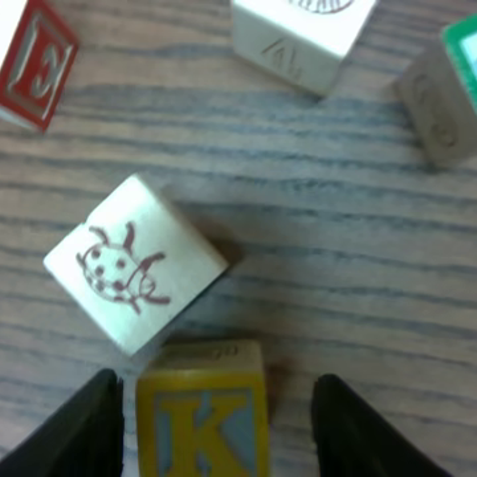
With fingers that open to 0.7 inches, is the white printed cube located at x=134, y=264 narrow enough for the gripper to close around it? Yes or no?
No.

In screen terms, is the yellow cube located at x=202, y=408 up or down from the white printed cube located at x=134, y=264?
down

